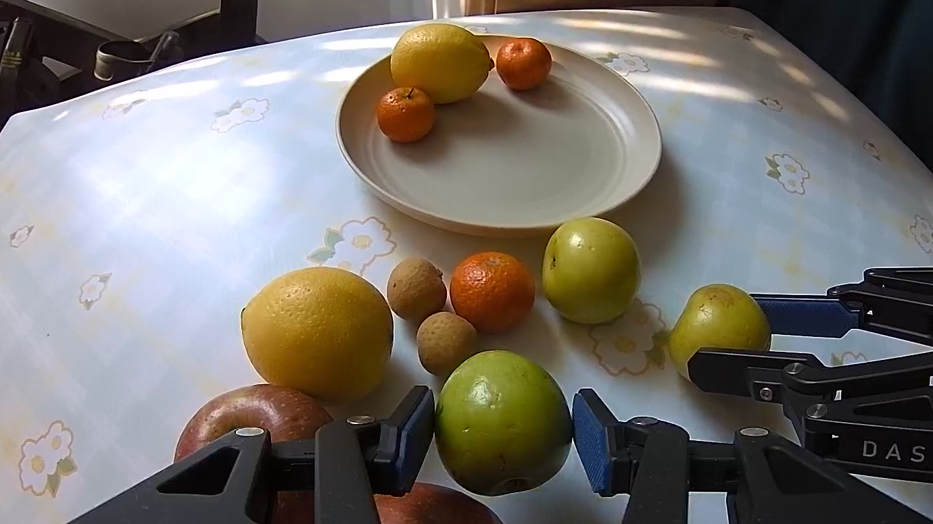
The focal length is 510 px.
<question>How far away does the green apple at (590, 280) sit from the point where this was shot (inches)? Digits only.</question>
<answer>8</answer>
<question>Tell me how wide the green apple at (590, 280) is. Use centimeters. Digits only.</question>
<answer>4</answer>
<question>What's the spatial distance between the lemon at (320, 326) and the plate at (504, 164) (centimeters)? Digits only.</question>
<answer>17</answer>
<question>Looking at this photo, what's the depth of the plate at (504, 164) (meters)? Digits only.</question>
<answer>0.30</answer>
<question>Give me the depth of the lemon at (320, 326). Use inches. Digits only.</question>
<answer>7</answer>
